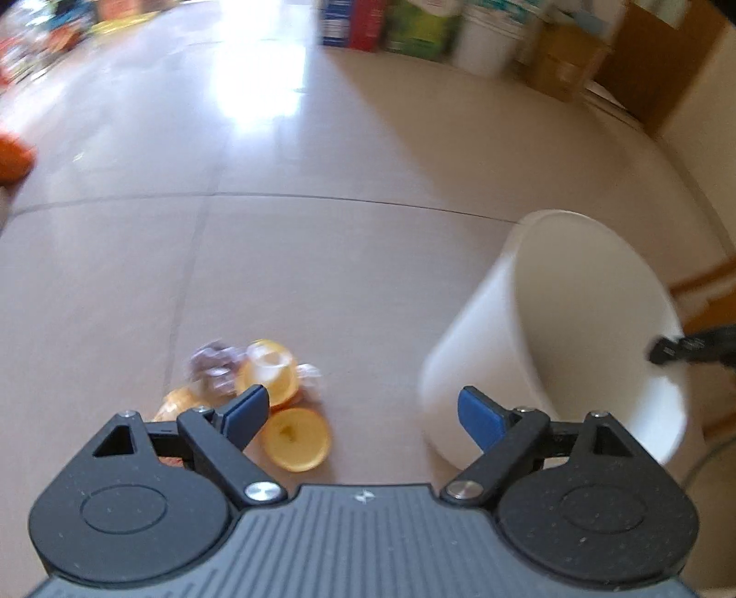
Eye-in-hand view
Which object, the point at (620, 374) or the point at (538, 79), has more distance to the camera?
the point at (538, 79)
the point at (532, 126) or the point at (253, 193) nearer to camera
the point at (253, 193)
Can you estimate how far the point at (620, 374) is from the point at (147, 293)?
25.4 in
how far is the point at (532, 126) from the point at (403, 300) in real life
33.4 in
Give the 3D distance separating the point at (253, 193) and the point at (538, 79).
52.7 in
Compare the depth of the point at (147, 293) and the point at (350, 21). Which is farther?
the point at (350, 21)
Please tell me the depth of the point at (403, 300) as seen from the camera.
19.2 in
